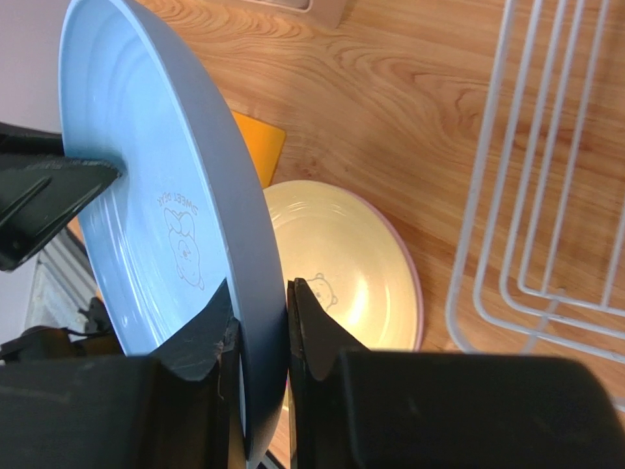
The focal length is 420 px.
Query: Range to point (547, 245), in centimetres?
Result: Approximately 28.6 cm.
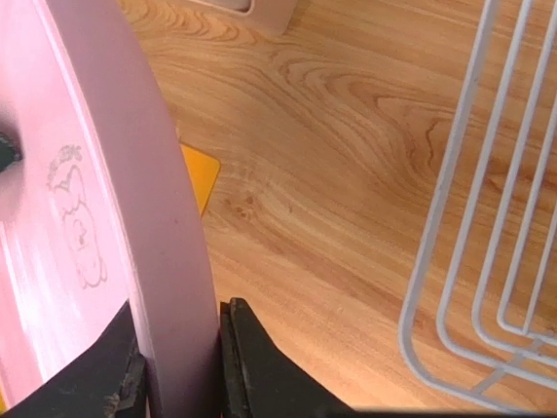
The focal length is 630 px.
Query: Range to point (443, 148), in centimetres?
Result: Approximately 37.9 cm.
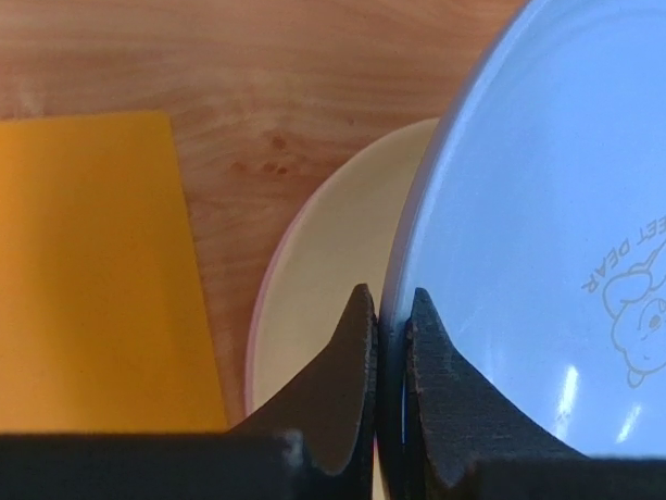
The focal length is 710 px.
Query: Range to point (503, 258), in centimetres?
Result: Approximately 15.4 cm.
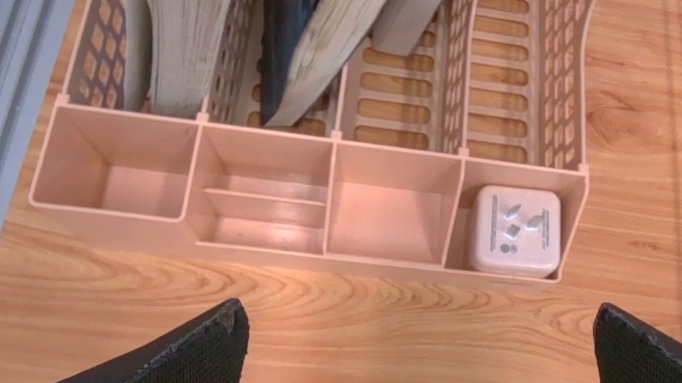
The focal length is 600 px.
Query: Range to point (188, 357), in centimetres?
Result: Approximately 11.4 cm.
